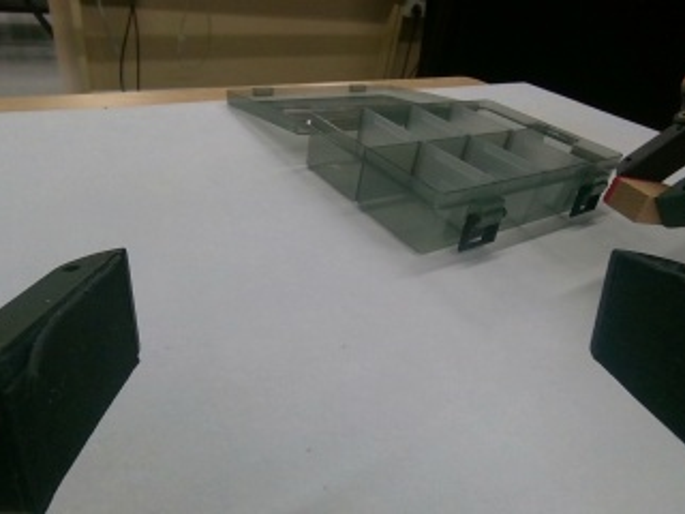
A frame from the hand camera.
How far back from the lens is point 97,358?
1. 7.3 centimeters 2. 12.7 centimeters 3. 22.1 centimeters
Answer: 1.
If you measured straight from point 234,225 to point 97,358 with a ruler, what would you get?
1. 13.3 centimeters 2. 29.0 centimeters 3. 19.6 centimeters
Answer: 3.
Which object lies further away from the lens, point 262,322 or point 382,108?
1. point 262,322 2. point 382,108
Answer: 2.
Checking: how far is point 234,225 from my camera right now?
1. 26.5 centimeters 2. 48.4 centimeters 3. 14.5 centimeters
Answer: 1.
